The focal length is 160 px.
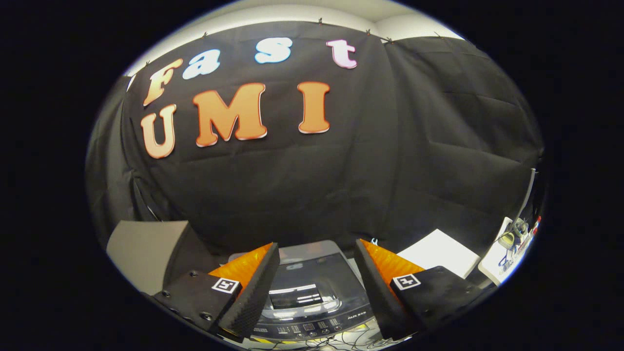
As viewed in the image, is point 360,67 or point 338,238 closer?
point 360,67

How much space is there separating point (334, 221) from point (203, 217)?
2.949 feet

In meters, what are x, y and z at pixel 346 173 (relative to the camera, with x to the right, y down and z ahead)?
(0.182, -0.059, 0.937)

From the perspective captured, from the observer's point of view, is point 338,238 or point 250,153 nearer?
point 250,153

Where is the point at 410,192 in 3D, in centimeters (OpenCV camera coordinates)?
(60.5, 7.5, 89.2)

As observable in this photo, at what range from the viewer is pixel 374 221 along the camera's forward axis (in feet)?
3.51

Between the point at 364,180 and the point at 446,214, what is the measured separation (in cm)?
59.2

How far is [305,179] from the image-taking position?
34.80 inches

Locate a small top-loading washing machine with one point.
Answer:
(312, 292)

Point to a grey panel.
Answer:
(146, 251)

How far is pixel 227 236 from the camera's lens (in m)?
0.94

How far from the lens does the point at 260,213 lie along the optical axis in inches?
36.06

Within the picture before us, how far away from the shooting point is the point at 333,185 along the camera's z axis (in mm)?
945

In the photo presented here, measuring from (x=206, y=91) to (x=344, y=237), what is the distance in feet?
4.65

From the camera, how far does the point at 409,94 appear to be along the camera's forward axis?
2.409 feet

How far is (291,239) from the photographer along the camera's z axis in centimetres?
103.0

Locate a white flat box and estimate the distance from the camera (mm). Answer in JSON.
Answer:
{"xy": [441, 253], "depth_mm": 463}

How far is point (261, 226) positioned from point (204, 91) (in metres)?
1.00

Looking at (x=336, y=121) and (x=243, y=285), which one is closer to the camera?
(x=243, y=285)

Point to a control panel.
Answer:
(307, 327)

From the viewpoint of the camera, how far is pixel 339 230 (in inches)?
42.68
